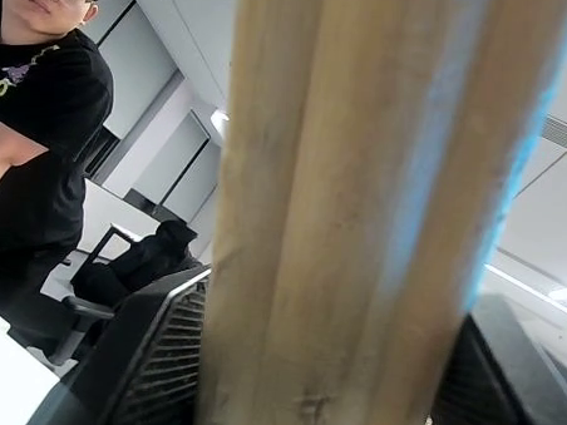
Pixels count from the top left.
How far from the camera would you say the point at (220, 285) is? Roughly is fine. Approximately 60 mm.
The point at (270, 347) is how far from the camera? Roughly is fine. Roughly 60 mm.
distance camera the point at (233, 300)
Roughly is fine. Around 60 mm.
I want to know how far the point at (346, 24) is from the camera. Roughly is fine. 47 mm or so.
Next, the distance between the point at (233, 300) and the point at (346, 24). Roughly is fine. Just about 41 mm.
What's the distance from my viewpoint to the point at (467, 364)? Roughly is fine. It's roughly 59 mm from the lens.
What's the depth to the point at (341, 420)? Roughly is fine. Its depth is about 64 mm.
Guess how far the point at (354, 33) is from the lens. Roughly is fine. Around 47 mm.
